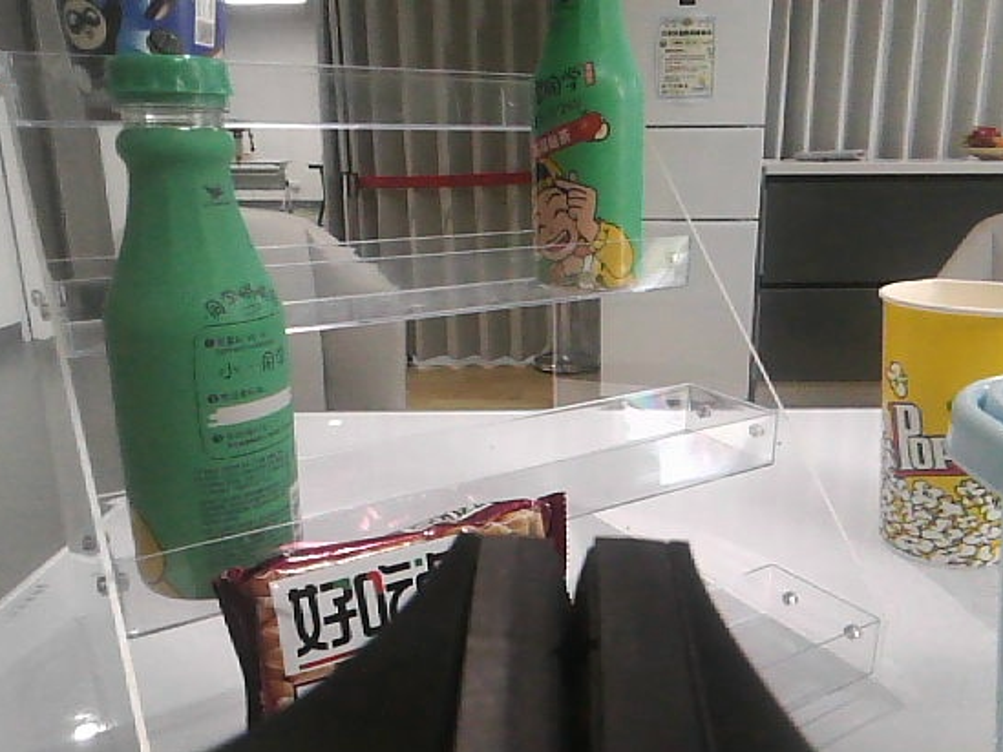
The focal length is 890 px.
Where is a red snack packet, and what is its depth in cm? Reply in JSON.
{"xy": [302, 610], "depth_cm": 32.5}
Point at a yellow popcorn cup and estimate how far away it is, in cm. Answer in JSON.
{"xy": [956, 333], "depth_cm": 55.3}
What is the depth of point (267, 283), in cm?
35.3
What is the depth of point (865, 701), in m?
0.465
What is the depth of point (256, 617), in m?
0.320
